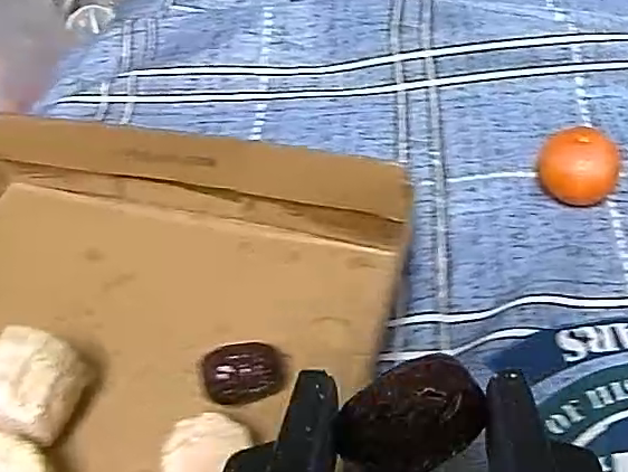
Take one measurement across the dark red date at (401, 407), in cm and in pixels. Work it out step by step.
True size: about 2.0 cm
Edges: (379, 375), (442, 467)
Size in pixels = sqrt((442 - 379)^2 + (467 - 375)^2) = 112 px
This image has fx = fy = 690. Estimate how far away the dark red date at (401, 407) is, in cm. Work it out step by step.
Distance = focal length * true size / size in pixels = 690 * 2.0 / 112 = 12.3 cm
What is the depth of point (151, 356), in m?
0.22
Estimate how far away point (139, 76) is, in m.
0.34
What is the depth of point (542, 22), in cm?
33.1
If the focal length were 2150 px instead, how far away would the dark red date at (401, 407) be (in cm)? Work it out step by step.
Distance = focal length * true size / size in pixels = 2150 * 2.0 / 112 = 38.4 cm
